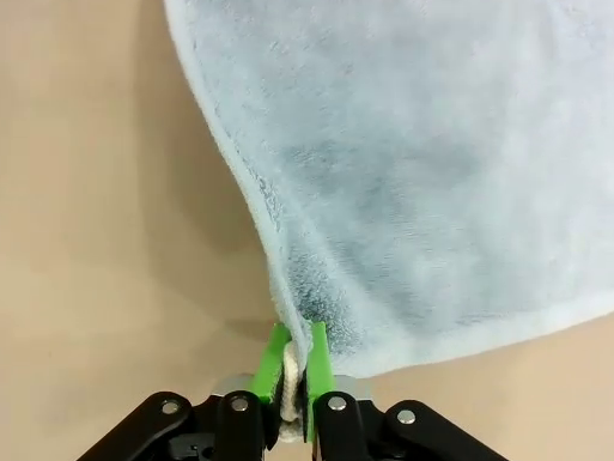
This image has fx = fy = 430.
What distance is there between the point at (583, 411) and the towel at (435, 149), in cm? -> About 25.4 cm.
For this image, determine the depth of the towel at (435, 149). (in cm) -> About 17.3 cm.
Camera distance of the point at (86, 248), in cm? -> About 15.2 cm.
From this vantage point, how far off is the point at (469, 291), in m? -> About 0.199 m.
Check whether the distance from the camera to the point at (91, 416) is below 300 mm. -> Yes.
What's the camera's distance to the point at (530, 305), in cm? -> About 21.3 cm.
